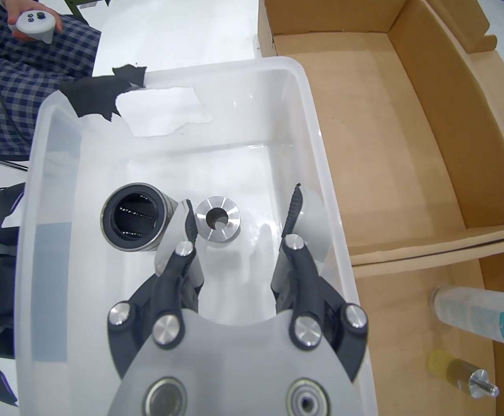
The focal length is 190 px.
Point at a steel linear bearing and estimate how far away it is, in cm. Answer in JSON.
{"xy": [134, 221], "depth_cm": 16.4}
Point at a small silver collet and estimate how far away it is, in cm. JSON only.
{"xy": [217, 223], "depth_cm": 16.5}
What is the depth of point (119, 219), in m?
0.15
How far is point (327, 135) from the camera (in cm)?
22.3
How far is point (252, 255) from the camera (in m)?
0.20
